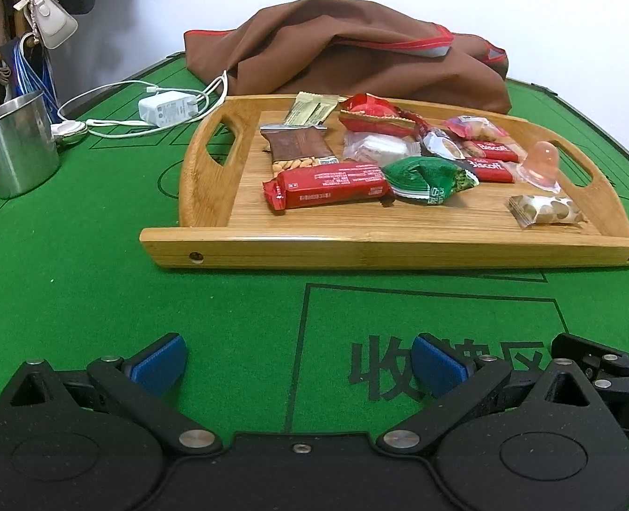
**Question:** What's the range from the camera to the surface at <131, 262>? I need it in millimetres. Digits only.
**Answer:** 195

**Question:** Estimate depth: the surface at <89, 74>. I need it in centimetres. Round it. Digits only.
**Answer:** 78

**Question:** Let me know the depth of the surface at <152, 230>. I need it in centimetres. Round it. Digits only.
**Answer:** 17

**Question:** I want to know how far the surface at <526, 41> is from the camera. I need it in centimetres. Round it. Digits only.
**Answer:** 64

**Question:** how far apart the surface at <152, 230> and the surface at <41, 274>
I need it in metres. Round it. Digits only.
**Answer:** 0.10

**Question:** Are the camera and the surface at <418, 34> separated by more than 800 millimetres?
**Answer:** no

